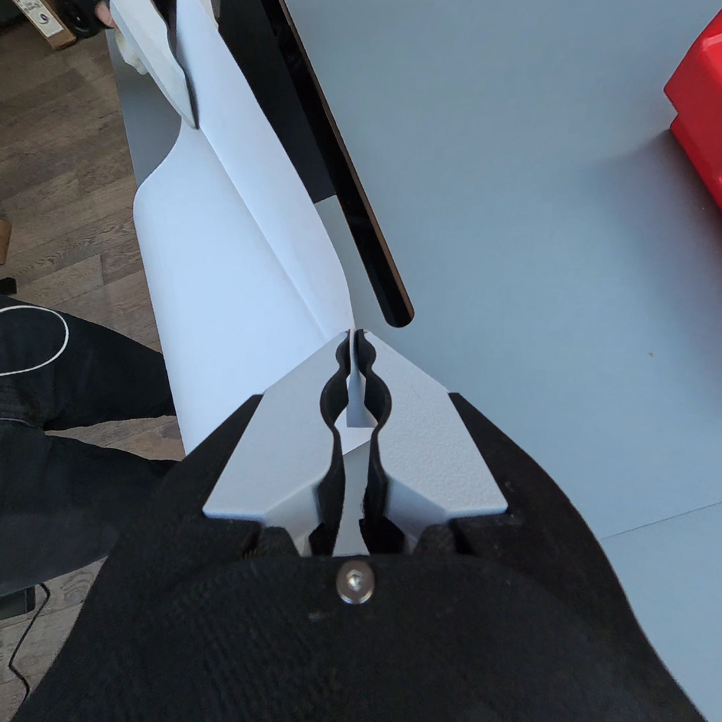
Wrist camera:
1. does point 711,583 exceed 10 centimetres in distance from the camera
Yes
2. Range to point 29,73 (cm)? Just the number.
171.1
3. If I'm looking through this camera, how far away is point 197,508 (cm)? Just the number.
6.5
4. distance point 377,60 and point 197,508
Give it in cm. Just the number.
34.3
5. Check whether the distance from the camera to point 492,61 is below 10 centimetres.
No
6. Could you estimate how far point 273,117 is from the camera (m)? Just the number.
0.268
